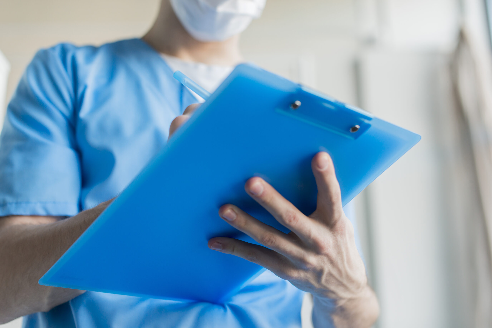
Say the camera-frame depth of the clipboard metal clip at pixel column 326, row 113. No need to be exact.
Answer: 61 centimeters
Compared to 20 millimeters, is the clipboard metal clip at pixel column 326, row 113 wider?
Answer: yes
